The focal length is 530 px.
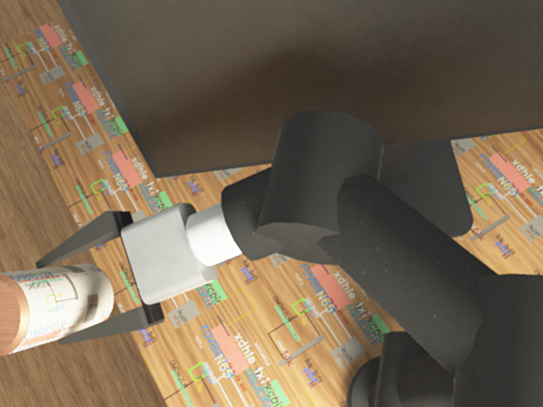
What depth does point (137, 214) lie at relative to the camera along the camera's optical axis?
767 mm

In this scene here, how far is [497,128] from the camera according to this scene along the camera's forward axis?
2.059 ft

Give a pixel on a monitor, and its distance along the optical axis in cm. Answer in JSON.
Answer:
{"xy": [359, 65], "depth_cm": 48.6}

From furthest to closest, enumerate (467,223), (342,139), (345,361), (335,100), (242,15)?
(467,223) > (345,361) > (335,100) > (242,15) > (342,139)

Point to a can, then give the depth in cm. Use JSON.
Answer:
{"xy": [36, 306], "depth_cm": 42.3}

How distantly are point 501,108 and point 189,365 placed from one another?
48.5 centimetres

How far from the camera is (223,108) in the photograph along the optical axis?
52.2 cm

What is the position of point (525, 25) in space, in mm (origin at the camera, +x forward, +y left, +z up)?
(463, -222, 156)

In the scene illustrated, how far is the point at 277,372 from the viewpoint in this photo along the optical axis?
67.0cm

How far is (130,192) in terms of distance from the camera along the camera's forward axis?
78.1 centimetres

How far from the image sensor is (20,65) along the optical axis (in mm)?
885

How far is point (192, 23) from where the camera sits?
41.2cm

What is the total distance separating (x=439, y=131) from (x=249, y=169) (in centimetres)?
28.6

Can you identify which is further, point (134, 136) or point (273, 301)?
point (273, 301)

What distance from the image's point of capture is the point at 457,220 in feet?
2.396

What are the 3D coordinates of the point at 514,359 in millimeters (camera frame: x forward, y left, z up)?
(268, -123, -79)

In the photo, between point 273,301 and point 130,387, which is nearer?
point 273,301

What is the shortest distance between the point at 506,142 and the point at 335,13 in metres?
0.474

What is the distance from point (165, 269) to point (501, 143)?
0.576 metres
